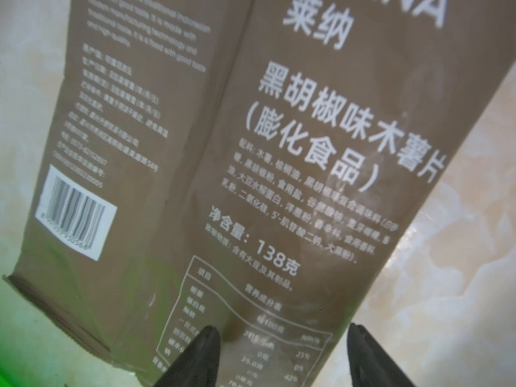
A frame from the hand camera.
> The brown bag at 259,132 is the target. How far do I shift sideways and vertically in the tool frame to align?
left: 1.0 centimetres, up: 7.5 centimetres
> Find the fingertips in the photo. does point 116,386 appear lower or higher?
lower
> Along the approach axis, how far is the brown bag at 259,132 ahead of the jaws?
about 2.1 centimetres
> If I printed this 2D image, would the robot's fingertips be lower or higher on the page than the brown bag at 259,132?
lower
